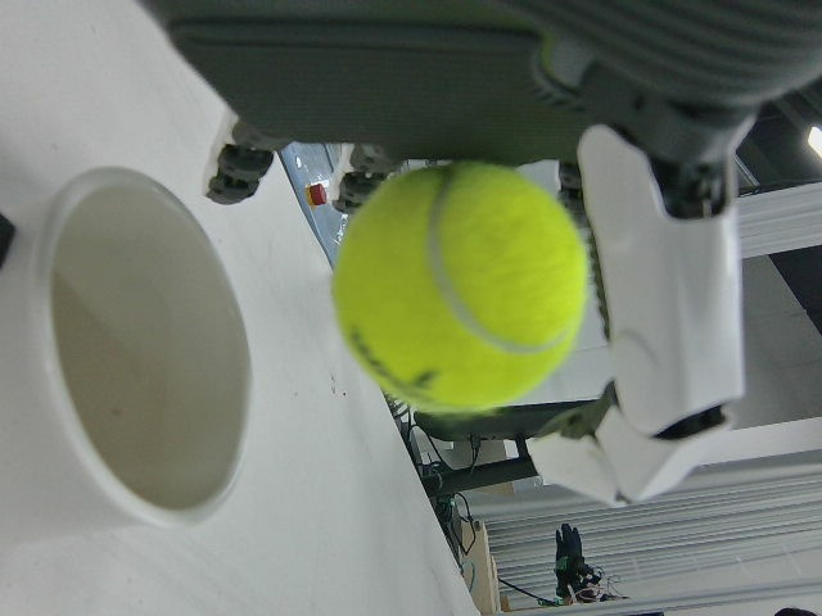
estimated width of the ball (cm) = 5.0
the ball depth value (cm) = 10.0
